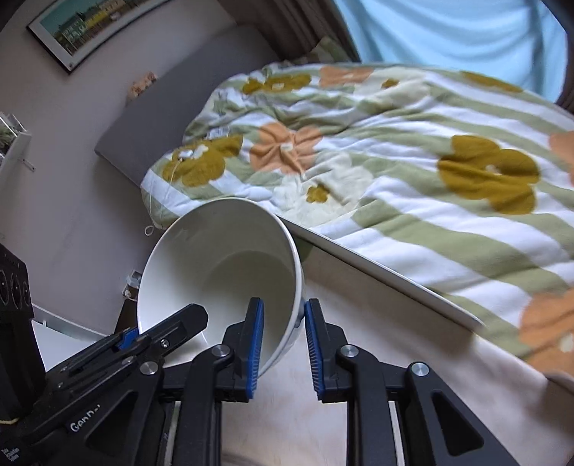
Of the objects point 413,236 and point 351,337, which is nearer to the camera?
point 351,337

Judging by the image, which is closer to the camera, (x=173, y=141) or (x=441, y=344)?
(x=441, y=344)

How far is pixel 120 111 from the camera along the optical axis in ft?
2.374

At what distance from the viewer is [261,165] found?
0.677 meters

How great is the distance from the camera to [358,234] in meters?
0.435

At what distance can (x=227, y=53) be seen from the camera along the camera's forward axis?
0.877m

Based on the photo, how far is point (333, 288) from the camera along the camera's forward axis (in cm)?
20.6

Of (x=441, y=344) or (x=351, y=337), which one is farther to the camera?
(x=351, y=337)

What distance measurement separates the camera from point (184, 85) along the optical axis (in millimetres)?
811

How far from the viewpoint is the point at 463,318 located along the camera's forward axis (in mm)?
136

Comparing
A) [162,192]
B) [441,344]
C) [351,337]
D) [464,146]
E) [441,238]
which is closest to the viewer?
[441,344]

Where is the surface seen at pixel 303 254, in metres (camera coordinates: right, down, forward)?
(0.017, 0.021, 0.239)

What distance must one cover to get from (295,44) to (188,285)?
53.07 inches

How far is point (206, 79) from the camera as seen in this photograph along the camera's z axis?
859 mm

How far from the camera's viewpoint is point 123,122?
700mm

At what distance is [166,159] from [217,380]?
2.864ft

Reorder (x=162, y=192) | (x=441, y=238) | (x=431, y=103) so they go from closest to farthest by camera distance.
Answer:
(x=441, y=238), (x=431, y=103), (x=162, y=192)

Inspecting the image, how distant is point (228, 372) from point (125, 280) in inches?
46.95

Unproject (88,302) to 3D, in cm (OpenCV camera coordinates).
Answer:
(-95.0, 31.9, 79.1)

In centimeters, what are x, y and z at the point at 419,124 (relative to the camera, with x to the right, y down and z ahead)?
(34.3, -28.3, 49.1)

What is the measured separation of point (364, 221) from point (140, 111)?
0.932 m

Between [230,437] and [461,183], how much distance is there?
0.552 metres

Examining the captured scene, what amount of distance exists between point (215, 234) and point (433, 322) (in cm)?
18.1
